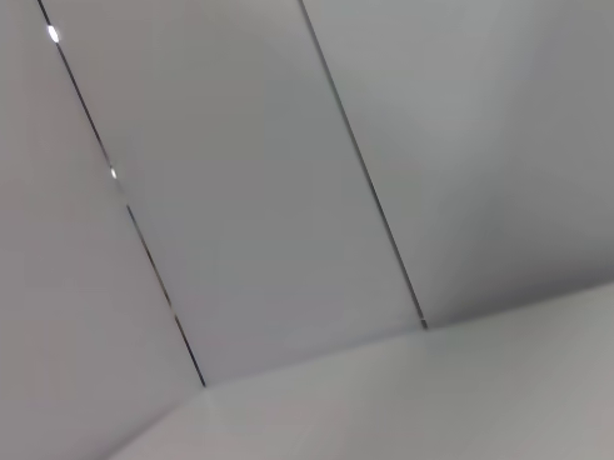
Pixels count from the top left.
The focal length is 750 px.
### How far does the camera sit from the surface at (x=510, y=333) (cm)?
I'd estimate 87.2 cm.

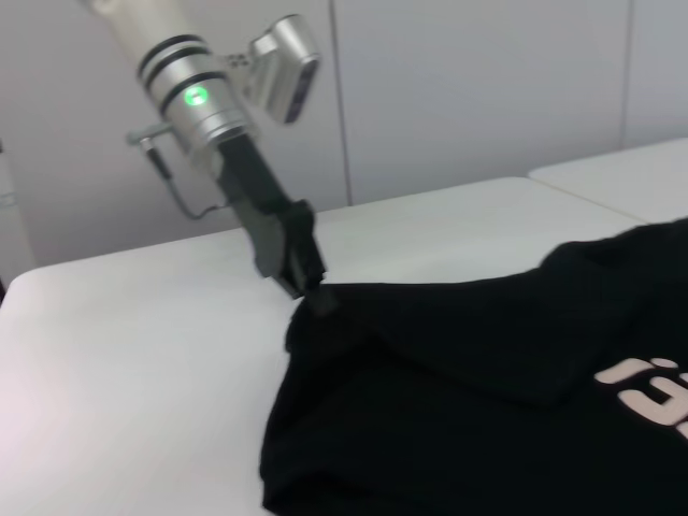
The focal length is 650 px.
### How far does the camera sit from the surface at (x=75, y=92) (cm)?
I'd estimate 75.2 cm.

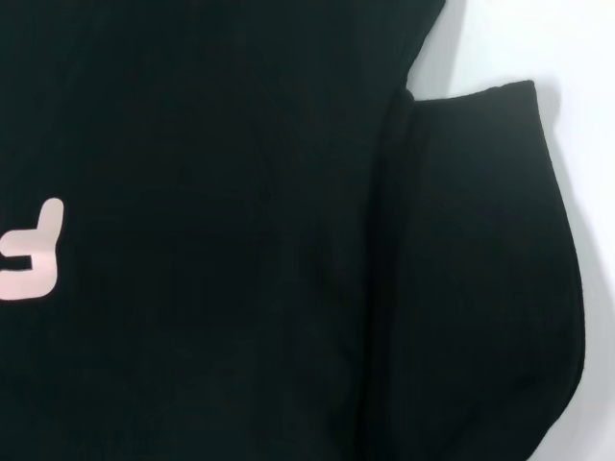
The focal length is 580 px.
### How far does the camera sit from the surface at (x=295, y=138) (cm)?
I'd estimate 24.3 cm.

